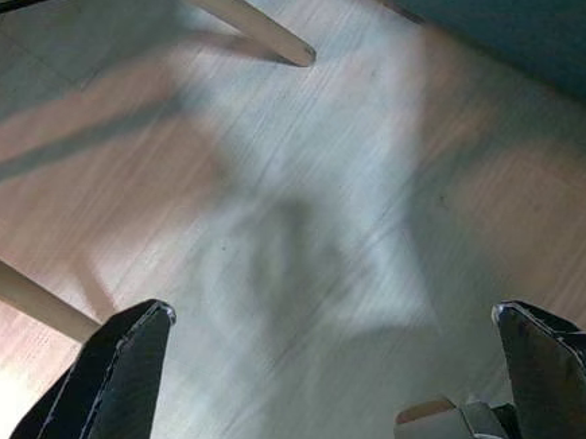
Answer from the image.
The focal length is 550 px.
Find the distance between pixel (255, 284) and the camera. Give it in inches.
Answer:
approx. 20.9in
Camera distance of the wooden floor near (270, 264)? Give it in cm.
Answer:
approx. 53.3cm
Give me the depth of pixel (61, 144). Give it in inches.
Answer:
approx. 24.0in
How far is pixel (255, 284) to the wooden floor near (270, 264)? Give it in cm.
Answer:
approx. 2.4cm
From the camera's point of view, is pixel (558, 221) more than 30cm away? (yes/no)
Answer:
yes
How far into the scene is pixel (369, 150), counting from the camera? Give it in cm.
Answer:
approx. 52.8cm
